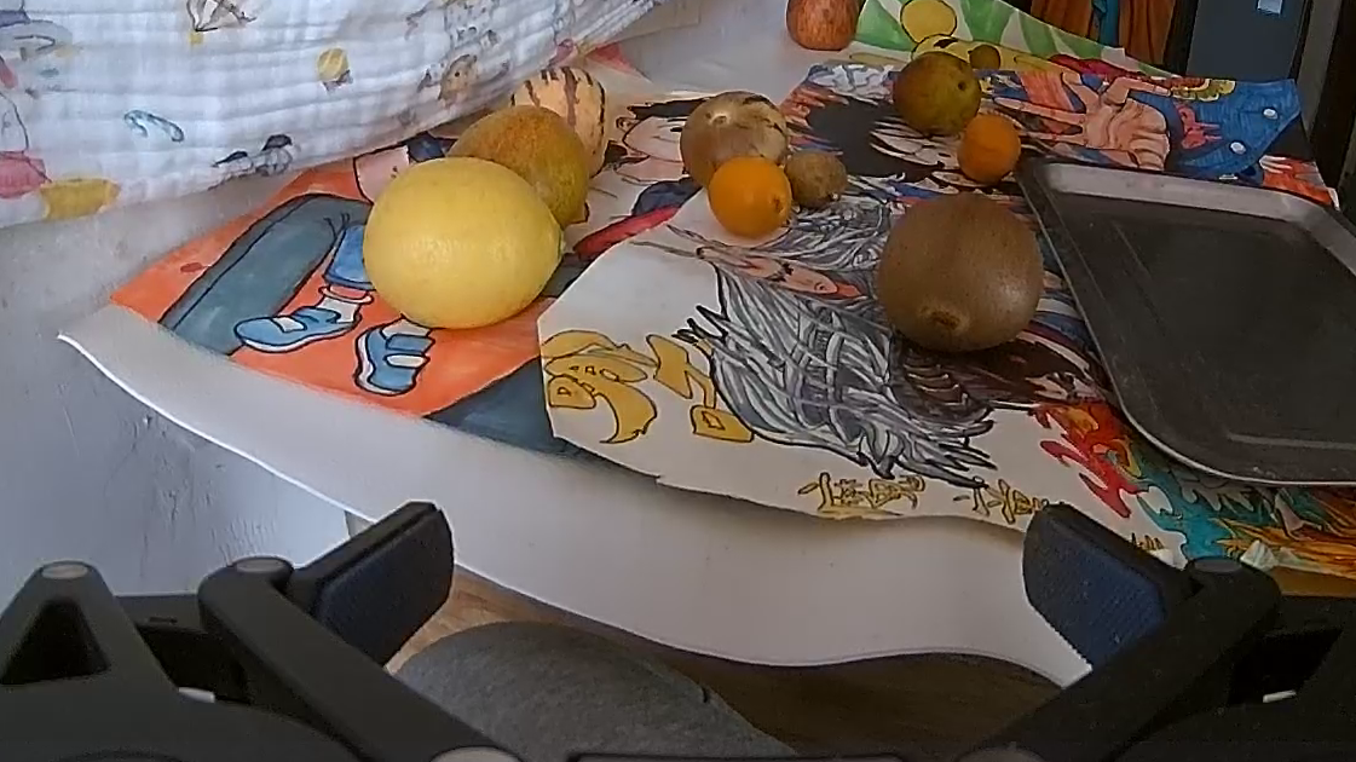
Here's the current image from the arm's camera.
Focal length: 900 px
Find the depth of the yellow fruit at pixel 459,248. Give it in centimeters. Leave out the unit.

25.9

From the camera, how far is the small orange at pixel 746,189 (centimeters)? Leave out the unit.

36.3

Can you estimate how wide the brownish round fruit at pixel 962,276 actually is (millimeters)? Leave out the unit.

53

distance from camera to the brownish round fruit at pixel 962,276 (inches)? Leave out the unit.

11.0

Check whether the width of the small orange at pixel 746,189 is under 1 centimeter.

No.

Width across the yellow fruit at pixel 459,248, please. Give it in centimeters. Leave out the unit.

5.8

